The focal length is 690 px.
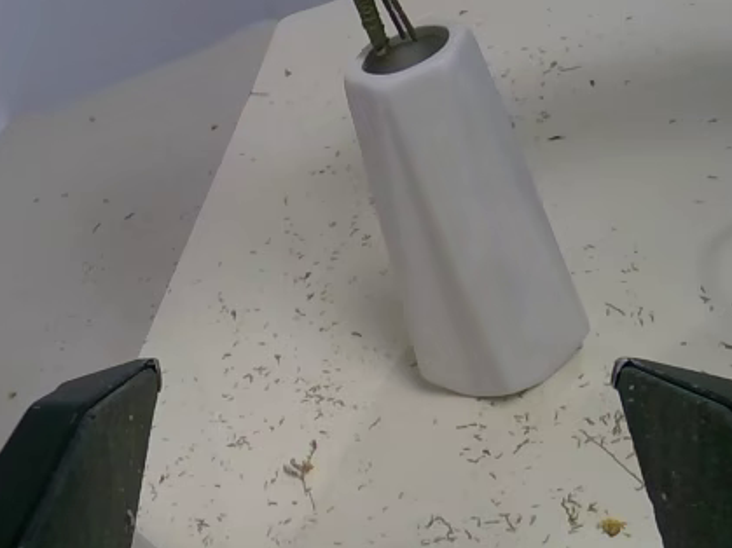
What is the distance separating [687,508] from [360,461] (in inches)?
8.28

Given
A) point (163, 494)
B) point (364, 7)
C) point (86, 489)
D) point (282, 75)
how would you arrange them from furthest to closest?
1. point (282, 75)
2. point (163, 494)
3. point (364, 7)
4. point (86, 489)

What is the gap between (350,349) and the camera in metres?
0.337

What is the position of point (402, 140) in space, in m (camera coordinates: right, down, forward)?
(0.011, -0.041, 0.220)

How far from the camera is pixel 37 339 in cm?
45.5

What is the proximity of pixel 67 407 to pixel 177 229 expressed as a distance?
434mm

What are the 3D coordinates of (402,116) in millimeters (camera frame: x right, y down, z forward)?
(11, -48, 216)

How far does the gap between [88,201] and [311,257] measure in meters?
0.286

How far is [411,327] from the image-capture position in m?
0.273

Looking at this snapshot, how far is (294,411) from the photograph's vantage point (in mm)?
320

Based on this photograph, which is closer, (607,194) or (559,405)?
(559,405)

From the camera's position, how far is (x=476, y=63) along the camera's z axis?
0.715ft

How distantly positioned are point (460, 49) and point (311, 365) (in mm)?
178

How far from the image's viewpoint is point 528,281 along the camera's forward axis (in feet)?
0.832

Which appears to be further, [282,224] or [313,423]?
[282,224]

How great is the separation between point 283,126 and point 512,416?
1.151 feet

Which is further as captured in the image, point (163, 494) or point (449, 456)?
point (163, 494)

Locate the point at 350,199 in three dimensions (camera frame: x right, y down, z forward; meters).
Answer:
(-0.010, -0.046, 0.437)

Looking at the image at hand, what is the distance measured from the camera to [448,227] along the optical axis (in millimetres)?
234

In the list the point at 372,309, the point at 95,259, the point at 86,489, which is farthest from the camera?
the point at 95,259

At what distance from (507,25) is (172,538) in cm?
43.8

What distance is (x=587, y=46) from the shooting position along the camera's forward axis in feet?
1.546

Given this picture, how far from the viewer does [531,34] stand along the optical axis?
0.515 meters
